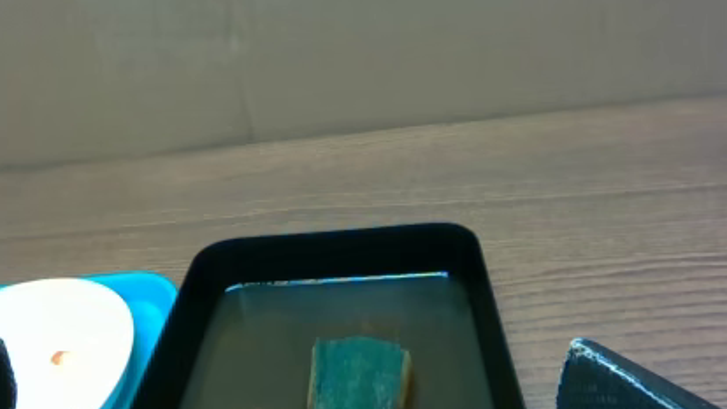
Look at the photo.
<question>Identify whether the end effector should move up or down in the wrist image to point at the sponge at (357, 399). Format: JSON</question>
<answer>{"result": "down"}</answer>
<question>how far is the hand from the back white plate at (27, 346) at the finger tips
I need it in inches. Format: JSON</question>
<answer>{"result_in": 14.1}</answer>
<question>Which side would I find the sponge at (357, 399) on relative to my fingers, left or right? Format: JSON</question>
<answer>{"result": "right"}</answer>
